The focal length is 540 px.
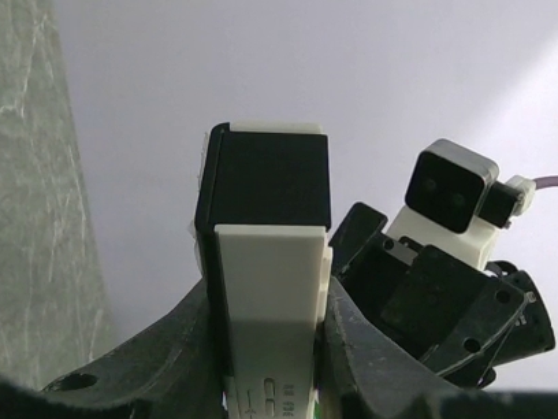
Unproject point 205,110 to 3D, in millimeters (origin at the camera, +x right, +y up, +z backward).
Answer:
(-108, 148, -808)

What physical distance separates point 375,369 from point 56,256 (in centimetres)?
58.3

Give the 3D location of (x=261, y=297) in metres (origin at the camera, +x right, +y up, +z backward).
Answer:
(-0.003, -0.017, -0.103)

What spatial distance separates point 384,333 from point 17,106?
477 mm

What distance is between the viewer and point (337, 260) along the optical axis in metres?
0.28

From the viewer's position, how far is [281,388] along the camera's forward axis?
13.0cm

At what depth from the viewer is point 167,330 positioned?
100 mm

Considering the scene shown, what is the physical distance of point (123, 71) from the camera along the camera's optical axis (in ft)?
2.65

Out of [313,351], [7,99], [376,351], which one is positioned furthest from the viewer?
[7,99]

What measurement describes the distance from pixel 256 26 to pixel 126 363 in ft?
2.60

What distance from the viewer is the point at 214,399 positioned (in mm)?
106

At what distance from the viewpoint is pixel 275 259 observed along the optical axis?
3.72 inches

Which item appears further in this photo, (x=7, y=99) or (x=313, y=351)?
(x=7, y=99)

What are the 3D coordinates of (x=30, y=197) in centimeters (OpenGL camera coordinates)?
(-25.6, 1.2, -56.1)

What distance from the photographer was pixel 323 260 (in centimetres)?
9.6

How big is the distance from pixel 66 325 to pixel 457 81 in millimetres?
649

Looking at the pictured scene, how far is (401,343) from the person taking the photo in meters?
0.27

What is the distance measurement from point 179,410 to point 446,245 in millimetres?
258

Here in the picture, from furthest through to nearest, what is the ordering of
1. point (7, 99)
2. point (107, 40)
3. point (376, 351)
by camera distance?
1. point (107, 40)
2. point (7, 99)
3. point (376, 351)

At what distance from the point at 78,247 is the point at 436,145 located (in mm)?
516

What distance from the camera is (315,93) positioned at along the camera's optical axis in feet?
2.67

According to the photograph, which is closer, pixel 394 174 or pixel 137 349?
pixel 137 349
